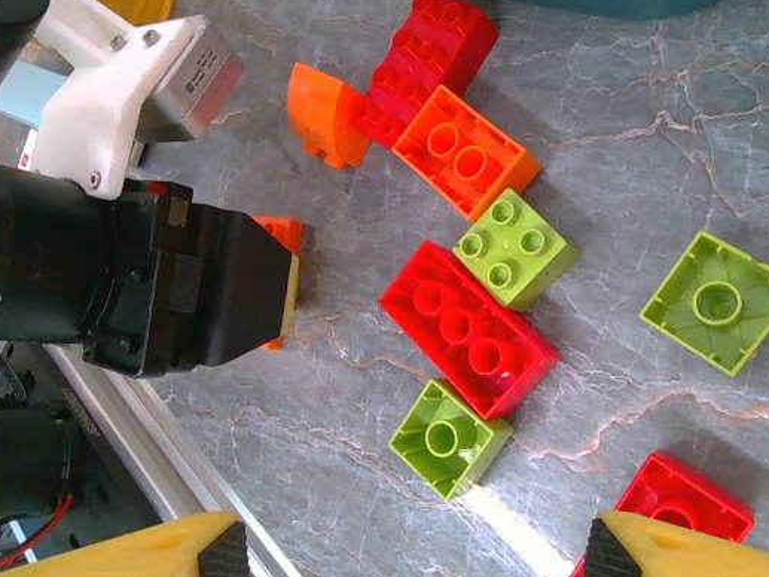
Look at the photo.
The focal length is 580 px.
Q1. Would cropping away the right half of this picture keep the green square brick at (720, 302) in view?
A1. no

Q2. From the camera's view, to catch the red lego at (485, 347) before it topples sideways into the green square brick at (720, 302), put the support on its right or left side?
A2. right

